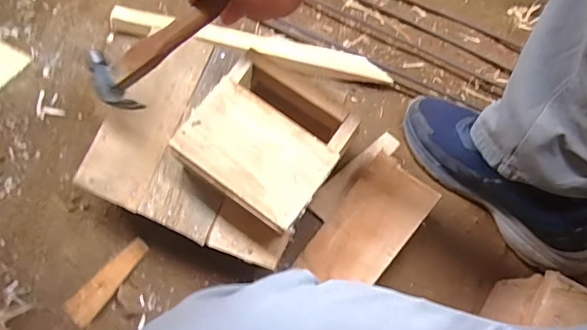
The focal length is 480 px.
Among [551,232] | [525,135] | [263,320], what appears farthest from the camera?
[551,232]

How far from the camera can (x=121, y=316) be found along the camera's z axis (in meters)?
0.662

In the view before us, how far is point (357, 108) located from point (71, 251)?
1.506ft

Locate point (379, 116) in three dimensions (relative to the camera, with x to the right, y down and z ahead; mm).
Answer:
(127, -73, 711)

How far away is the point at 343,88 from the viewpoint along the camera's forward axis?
0.736 meters

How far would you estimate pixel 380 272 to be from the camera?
0.580m

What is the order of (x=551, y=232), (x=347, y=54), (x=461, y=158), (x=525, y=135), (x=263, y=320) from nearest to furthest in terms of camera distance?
(x=263, y=320) → (x=525, y=135) → (x=551, y=232) → (x=461, y=158) → (x=347, y=54)

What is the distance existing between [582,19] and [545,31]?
0.033m

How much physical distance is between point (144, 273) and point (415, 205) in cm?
37.9

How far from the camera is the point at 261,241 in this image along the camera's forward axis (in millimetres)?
557

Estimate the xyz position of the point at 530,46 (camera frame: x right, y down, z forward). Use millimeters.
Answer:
(243, -122, 491)

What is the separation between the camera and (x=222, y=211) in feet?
1.859

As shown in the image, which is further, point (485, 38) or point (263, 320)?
point (485, 38)

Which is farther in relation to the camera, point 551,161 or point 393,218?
point 393,218

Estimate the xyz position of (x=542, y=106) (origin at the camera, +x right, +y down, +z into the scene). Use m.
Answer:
(0.257, -0.060, 0.494)

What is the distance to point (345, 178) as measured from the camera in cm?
63.7

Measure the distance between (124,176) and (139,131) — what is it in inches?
2.25

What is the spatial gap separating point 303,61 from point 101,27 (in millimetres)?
316

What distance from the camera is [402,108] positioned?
0.731 meters

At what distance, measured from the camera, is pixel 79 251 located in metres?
0.675

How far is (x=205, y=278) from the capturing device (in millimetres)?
652

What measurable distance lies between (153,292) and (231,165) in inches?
10.51
